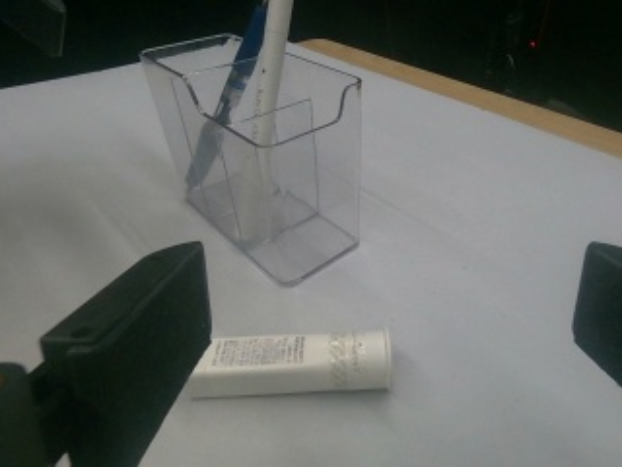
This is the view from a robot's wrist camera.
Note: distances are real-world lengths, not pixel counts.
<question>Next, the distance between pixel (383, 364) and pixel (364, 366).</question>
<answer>Straight line: 8 millimetres.</answer>
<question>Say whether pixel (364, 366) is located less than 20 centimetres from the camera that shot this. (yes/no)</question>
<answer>yes</answer>
